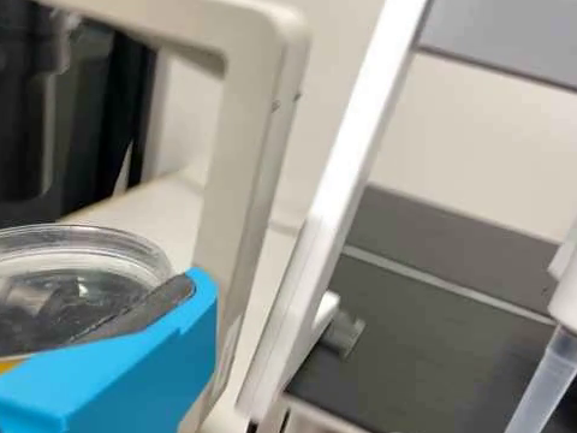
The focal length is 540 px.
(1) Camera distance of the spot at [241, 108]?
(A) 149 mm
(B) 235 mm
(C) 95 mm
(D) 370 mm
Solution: (B) 235 mm
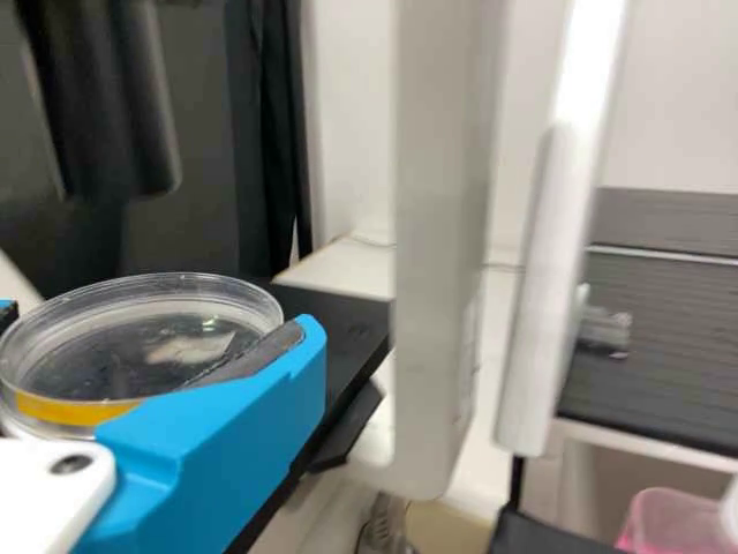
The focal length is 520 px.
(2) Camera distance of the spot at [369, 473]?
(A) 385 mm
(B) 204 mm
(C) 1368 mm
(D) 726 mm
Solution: (B) 204 mm
